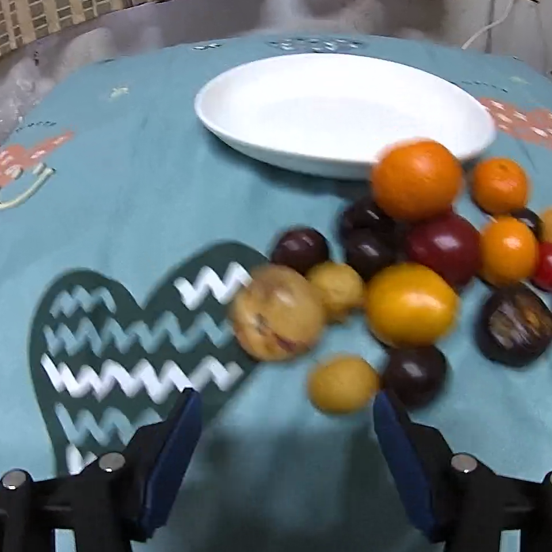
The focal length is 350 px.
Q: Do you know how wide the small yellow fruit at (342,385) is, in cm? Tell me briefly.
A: I'd say 2.9 centimeters.
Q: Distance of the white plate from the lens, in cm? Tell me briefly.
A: About 28.7 centimeters.
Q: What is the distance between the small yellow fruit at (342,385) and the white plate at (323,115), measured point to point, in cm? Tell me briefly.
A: 25.4 centimeters
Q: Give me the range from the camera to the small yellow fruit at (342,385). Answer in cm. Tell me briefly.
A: Estimated at 13.2 centimeters.
